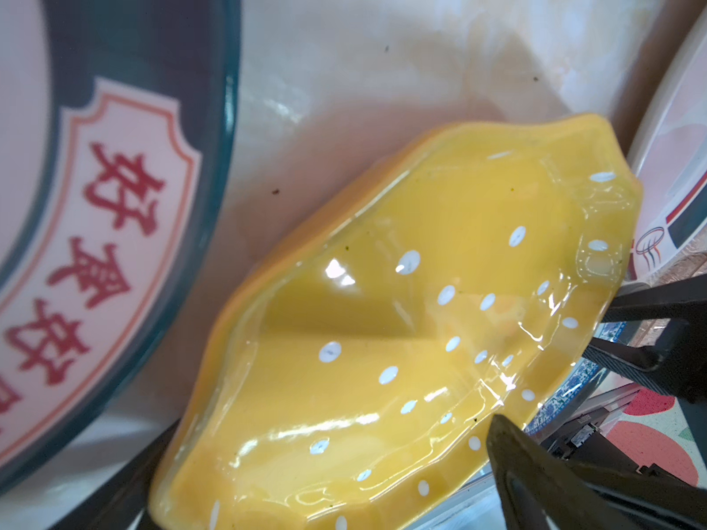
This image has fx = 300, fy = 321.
Depth reading at the yellow scalloped plate @ (407,330)? Answer in cm.
11.5
How far is the point at (674,326) away from the yellow scalloped plate @ (407,330)? Answer in cm.
14.7
From the camera's viewpoint, is the point at (674,326) closer in than the point at (56,397)?
nope
Looking at this photo, is the point at (450,341) farther from the camera than the point at (467,409)?
nope
the point at (681,347) or the point at (299,78) nearer to camera
point at (299,78)
Please report the distance between the lens and the point at (651,377). Answer in cm.
16.8
Any idea how far the point at (681,347) is from the point at (56,397)? Answer in cm.
24.3
